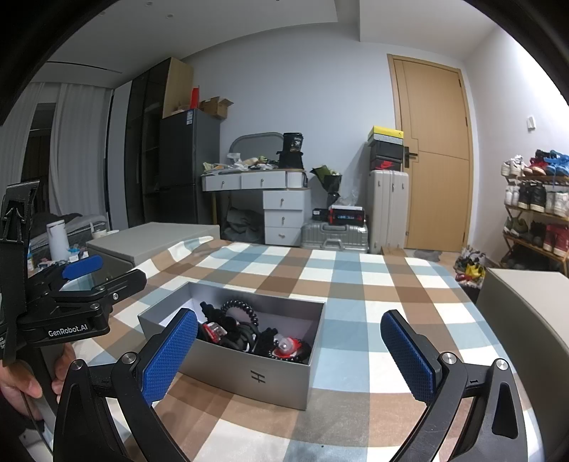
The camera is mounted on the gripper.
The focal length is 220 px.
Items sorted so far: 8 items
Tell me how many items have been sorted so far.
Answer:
So far, 8 items have been sorted.
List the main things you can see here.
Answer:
In view are a checkered table, a gray bin of mixed items, black gripper parts with blue pads, a white desk with drawers, a suitcase, a silver case, a tan door, a shoe rack, a dark cabinet and curtains.
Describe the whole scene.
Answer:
A wide-angle view shows a room with a table covered in a checkered pattern and an open gray bin of black, red and white items on it. Behind the table are a white desk with drawers, a silver case, a pale suitcase and a closed tan door. Shoes sit on a rack to the right, and black gripper parts with blue pads show in the foreground.
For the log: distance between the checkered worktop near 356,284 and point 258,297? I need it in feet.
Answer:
0.7
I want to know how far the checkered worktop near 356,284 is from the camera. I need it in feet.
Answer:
1.3
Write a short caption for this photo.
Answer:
A gripper with blue pads reaches over a checkered table holding an open bin of mixed items.
